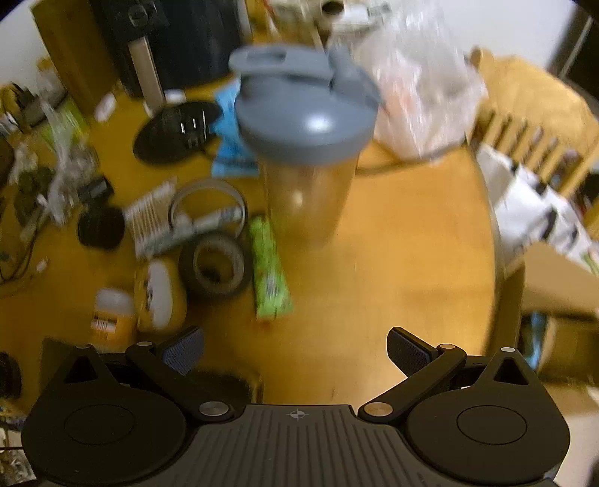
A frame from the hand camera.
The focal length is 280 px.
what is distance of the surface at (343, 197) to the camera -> Looks like 22.6 centimeters.
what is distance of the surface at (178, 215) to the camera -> Looks like 29.5 centimeters.
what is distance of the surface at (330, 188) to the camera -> Looks like 19.5 centimeters.
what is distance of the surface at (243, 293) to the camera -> Looks like 28.5 centimeters.
